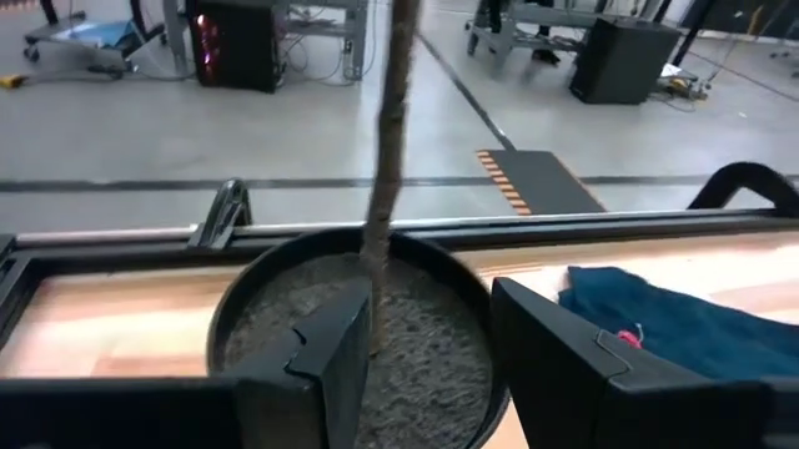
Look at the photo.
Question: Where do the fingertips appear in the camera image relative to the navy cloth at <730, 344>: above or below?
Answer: The fingertips appear above the navy cloth at <730, 344> in the camera image.

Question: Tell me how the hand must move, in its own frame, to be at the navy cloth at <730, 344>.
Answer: Go 0.242 m to the right, 0.134 m down and 0.162 m forward.

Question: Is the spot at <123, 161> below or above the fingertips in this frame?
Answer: The spot at <123, 161> appears above the fingertips in the frame.

